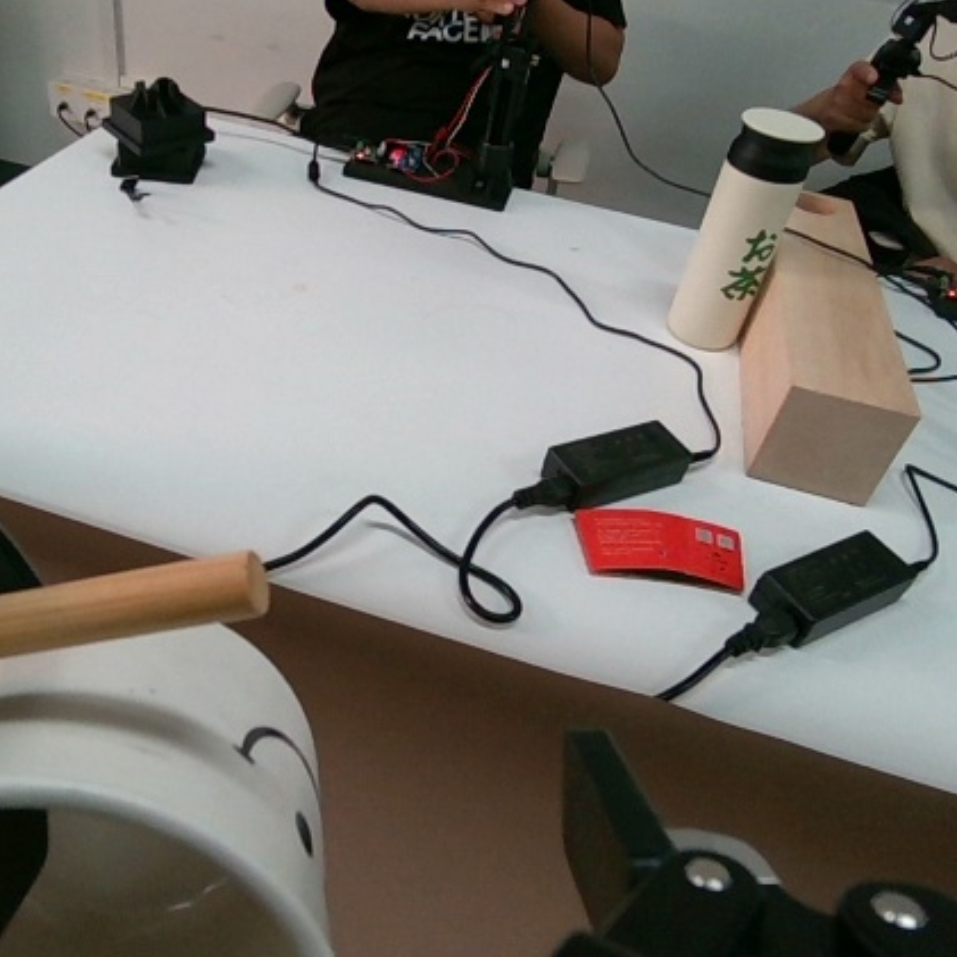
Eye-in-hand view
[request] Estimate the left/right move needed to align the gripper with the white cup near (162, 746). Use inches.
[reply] Left: 0.9 inches
